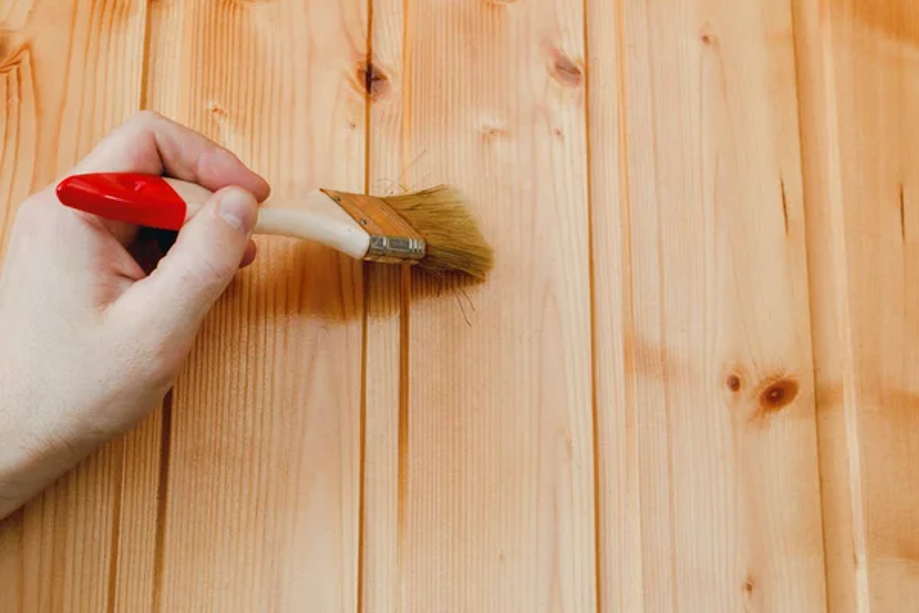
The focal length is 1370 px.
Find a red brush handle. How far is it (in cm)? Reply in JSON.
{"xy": [126, 198], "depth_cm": 57.0}
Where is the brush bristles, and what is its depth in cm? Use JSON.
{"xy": [446, 230], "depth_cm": 66.5}
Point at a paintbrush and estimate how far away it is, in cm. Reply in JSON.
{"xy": [308, 219], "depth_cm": 62.3}
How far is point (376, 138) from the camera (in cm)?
68.3
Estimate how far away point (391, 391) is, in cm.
66.1
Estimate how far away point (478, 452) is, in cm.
66.6
